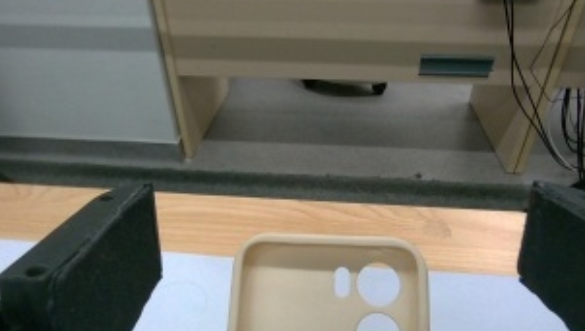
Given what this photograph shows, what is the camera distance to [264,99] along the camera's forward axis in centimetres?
198.7

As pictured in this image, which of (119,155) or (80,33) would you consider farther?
(119,155)

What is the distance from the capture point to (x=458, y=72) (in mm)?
1266

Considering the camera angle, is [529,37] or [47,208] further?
[529,37]

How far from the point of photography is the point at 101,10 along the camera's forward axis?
4.214 ft

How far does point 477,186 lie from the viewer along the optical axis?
1.409 metres

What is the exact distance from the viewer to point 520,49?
3.908ft

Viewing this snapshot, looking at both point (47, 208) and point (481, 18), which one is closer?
point (47, 208)

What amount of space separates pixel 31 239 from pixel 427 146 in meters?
1.472

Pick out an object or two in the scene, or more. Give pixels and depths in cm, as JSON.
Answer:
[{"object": "beige phone case", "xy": [326, 326], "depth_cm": 17.6}]

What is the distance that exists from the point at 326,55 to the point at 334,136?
0.459 meters

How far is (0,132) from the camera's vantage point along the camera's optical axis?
1605 mm

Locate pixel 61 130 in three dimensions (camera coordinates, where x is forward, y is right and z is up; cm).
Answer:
(156.8, -85.2, 12.8)

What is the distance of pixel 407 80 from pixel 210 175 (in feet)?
2.446

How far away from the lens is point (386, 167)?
59.56 inches

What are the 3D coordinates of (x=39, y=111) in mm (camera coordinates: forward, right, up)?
(1527, -905, 194)

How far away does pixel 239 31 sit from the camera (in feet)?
4.253

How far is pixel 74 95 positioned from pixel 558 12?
1.525 metres
